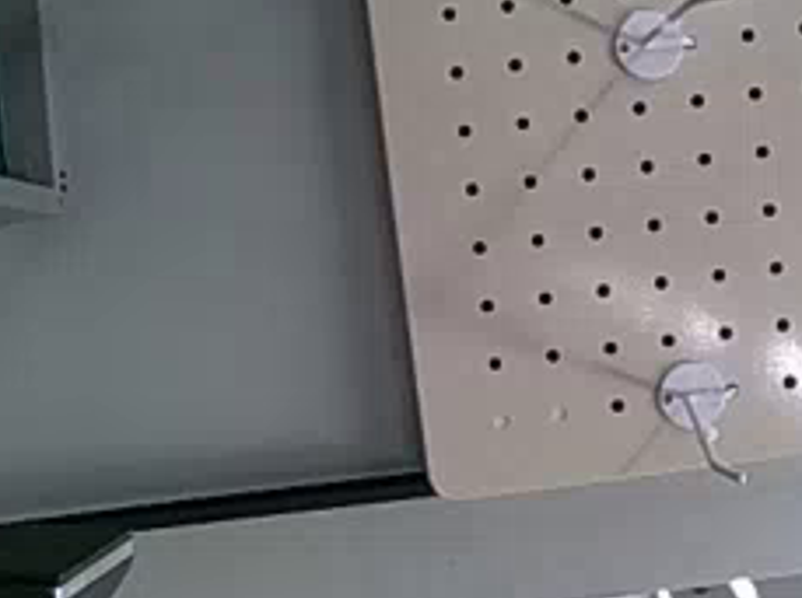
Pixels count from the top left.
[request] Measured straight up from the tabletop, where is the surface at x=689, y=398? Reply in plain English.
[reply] Measured up from the tabletop, the surface at x=689, y=398 is at 3.0 centimeters.
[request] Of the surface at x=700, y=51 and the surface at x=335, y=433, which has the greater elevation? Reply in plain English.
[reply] Of the surface at x=700, y=51 and the surface at x=335, y=433, the surface at x=700, y=51 is higher.
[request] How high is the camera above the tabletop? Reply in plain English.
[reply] The lens's height over the tabletop is 40.6 centimeters.
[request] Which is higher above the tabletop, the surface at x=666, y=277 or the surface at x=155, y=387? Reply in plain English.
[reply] The one that's higher is the surface at x=666, y=277.
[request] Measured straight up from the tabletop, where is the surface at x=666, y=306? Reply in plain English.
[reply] Measured up from the tabletop, the surface at x=666, y=306 is at 2.8 centimeters.
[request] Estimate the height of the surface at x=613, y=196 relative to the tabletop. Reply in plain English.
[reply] Measured up from the tabletop, the surface at x=613, y=196 is at 2.9 centimeters.
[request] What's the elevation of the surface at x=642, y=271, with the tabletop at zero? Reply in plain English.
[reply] Relative to the tabletop, the height of the surface at x=642, y=271 is 2.8 centimeters.
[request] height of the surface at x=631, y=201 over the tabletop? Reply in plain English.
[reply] Relative to the tabletop, the height of the surface at x=631, y=201 is 2.8 centimeters.
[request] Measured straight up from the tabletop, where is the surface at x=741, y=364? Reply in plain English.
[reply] The surface at x=741, y=364 is 2.8 centimeters above the tabletop.
